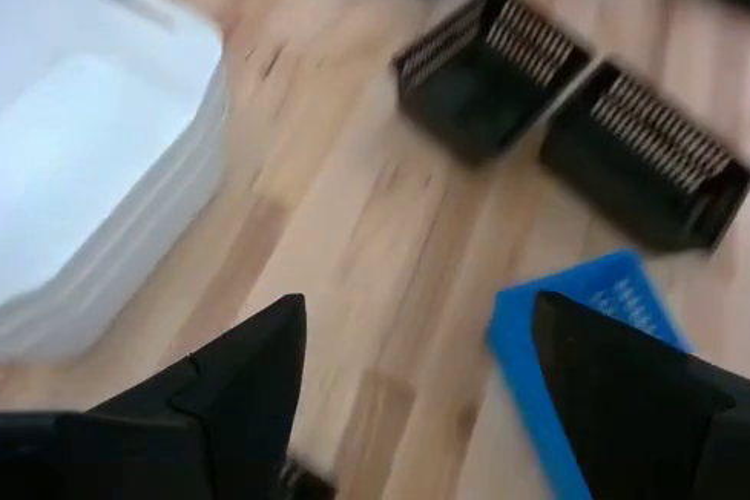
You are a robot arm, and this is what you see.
Is the basket at (485, 71) less than 500 mm away from the gripper tips or not? True or false?

true

